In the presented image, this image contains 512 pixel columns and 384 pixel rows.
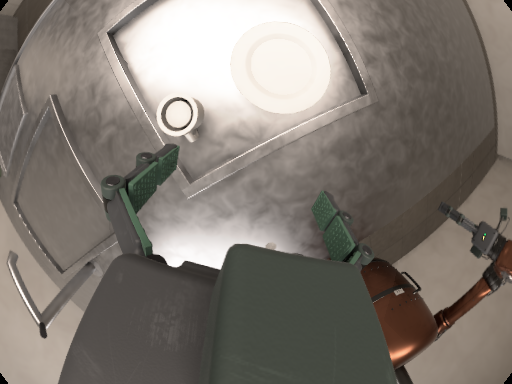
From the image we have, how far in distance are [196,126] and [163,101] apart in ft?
0.340

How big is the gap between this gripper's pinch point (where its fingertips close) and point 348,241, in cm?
10.0

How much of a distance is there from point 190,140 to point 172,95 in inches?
4.40

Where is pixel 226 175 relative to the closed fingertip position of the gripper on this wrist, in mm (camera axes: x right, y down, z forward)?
(-69, -30, 302)

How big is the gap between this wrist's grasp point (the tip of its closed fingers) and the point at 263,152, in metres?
0.299

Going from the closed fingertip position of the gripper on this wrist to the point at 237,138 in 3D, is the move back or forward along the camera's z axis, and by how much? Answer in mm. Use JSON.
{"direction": "forward", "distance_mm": 301}

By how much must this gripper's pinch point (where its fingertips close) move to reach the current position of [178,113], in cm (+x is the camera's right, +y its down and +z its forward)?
(-16.4, -15.9, 19.2)

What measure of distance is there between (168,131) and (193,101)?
0.279 ft

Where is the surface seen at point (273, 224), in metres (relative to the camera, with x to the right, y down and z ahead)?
(0.055, 0.101, 0.581)

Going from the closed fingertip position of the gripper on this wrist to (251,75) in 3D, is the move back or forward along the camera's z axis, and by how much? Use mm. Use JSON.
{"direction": "forward", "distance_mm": 233}

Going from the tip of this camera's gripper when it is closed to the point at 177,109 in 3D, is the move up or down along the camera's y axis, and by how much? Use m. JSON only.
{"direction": "up", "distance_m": 0.168}

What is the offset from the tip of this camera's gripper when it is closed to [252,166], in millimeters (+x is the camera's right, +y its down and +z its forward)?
(-4, -57, 333)

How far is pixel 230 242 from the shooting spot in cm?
59.8

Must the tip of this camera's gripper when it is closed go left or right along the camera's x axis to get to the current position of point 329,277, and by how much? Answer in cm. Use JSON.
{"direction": "right", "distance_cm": 2.0}

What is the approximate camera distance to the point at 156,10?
0.984 feet

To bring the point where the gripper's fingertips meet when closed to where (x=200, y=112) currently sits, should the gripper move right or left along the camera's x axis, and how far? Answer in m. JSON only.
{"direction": "left", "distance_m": 0.122}

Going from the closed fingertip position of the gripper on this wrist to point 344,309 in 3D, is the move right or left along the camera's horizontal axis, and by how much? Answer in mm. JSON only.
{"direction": "right", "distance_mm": 21}

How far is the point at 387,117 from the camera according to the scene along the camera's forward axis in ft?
1.526

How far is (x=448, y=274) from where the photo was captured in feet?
4.448

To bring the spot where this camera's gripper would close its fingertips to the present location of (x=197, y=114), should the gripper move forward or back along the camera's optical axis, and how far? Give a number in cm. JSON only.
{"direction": "forward", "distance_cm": 18.6}
